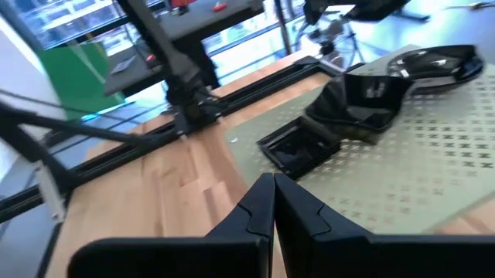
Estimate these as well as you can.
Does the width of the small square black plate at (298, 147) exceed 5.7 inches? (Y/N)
N
